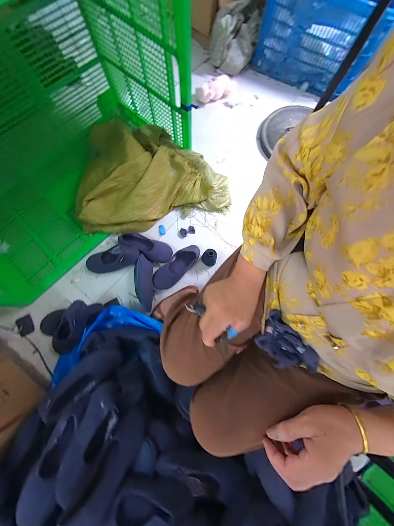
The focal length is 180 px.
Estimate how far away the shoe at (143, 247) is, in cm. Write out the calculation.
Edges: (118, 237), (171, 256)
Actual span parallel to the image plane ≈ 25.5 cm
Apparent span = sqrt((171 - 118)^2 + (256 - 237)^2) = 56 px
Distance from the camera = focal length * actual span / apparent span = 180 * 25.5 / 56 = 82.0 cm
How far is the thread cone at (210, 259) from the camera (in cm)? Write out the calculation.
Edges: (209, 248), (209, 267)
Actual span parallel to the image plane ≈ 8.3 cm
Apparent span = 267 - 248 = 19 px
Distance from the camera = focal length * actual span / apparent span = 180 * 8.3 / 19 = 78.6 cm
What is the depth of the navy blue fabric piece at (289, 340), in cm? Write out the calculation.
Edges: (268, 315), (316, 370)
Actual span parallel to the image plane ≈ 12.9 cm
Apparent span = sqrt((316 - 268)^2 + (370 - 315)^2) = 73 px
Distance from the camera = focal length * actual span / apparent span = 180 * 12.9 / 73 = 31.8 cm
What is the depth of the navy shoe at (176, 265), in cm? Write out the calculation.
Edges: (154, 288), (198, 247)
Actual span parallel to the image plane ≈ 26.3 cm
Apparent span = sqrt((198 - 154)^2 + (288 - 247)^2) = 60 px
Distance from the camera = focal length * actual span / apparent span = 180 * 26.3 / 60 = 78.9 cm
